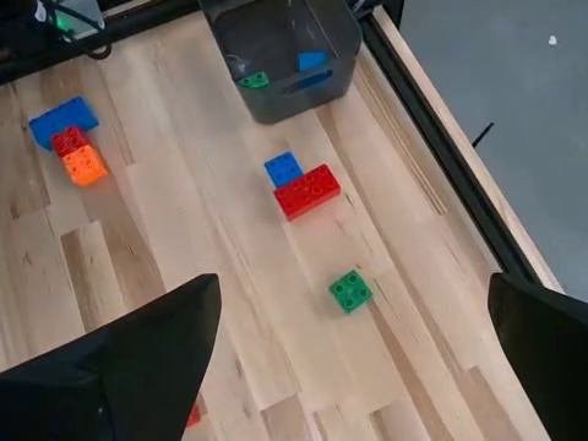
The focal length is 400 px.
**Let me know whether the green cube brick near (x=349, y=290) exceeds 2 cm in width.**
Yep.

**Checking: how far is the red long brick near (x=308, y=191) from my camera right now in centimetres?**
41.4 cm.

**For this image, determine the depth of the grey bin near (x=289, y=55). In centimetres, please.**
48.3 cm.

**how far is the red long brick near (x=308, y=191) from the green cube brick near (x=349, y=290) in real life
In centimetres, please.**
11.0 cm.

